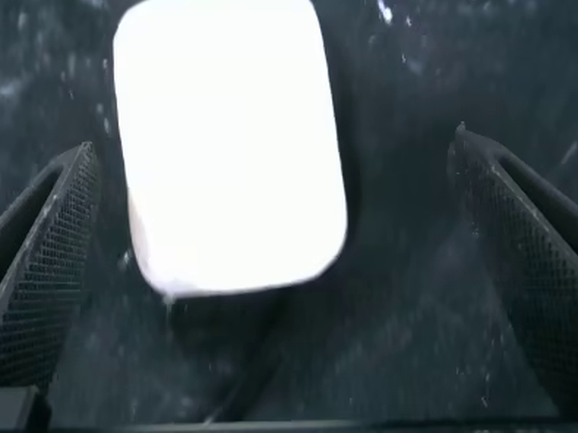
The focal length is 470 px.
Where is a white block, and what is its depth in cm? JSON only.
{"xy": [227, 141], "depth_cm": 13.3}
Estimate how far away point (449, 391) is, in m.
0.148
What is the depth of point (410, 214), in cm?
15.3
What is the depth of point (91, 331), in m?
0.144
